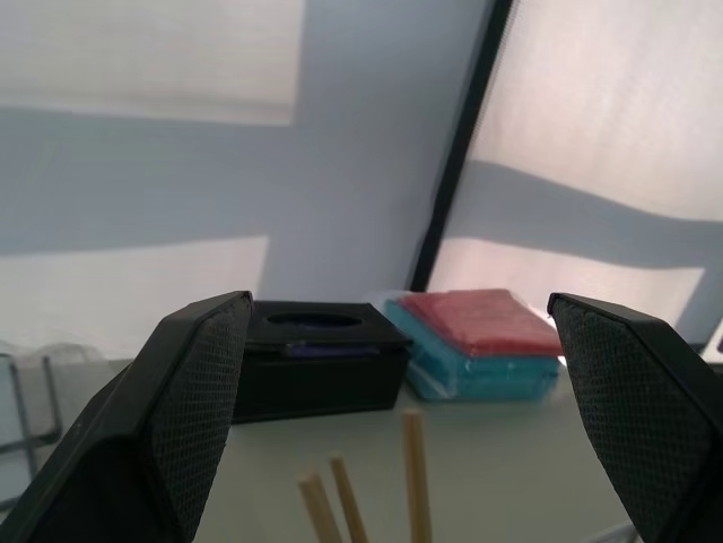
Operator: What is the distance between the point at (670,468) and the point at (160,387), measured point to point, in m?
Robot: 0.075
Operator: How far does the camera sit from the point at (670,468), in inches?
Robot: 2.6
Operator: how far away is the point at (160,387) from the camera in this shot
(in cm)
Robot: 6.2
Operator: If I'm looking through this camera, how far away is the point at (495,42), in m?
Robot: 0.821
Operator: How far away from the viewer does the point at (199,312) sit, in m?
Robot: 0.082
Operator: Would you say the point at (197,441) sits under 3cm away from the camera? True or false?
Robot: False
